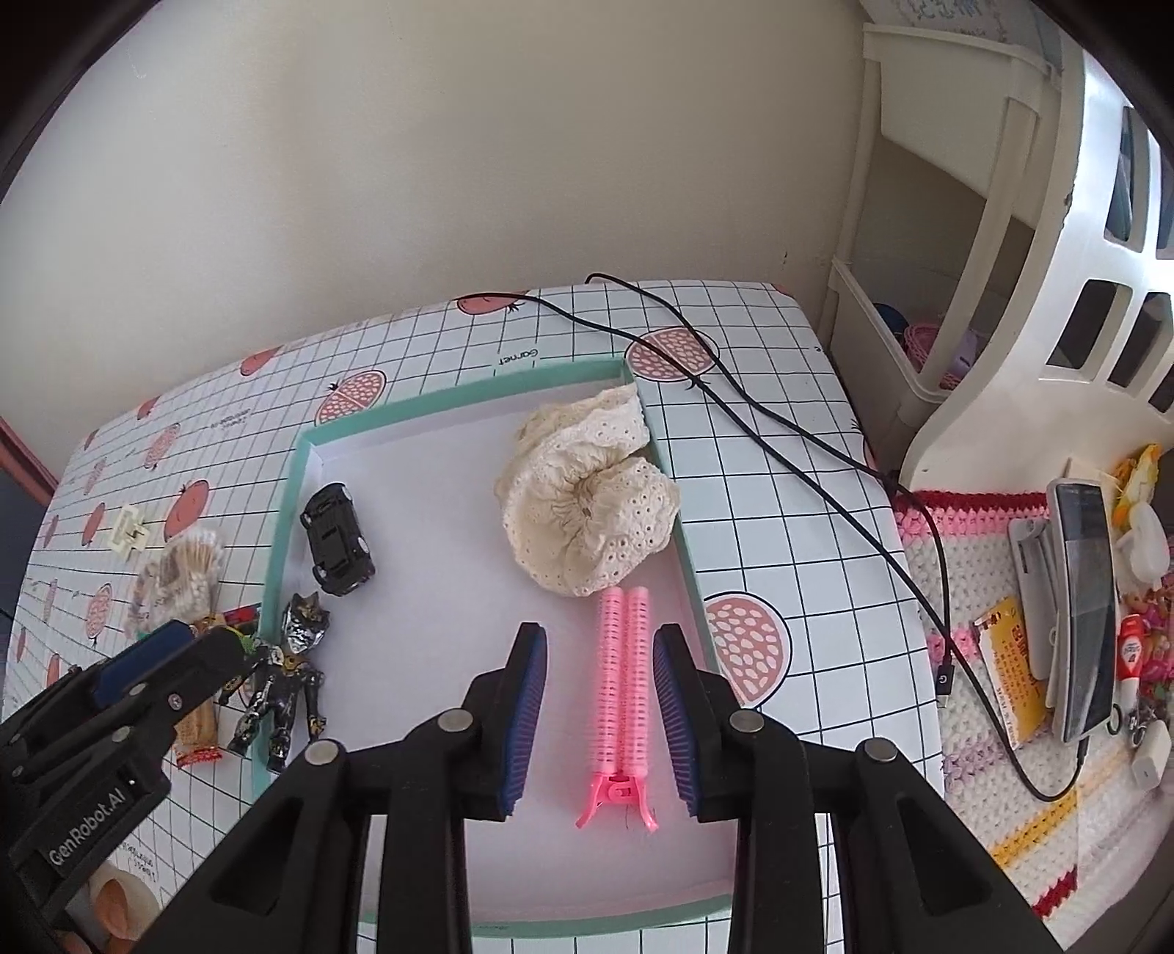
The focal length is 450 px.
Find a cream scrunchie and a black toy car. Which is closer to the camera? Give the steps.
Cream scrunchie: at (609, 521), depth ≈ 19.1 cm
Black toy car: at (340, 551), depth ≈ 21.3 cm
Comparison: 19.1 < 21.3
Closer to the camera: cream scrunchie
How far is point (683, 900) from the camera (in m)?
0.137
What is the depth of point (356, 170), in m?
0.298
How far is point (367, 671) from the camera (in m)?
0.205
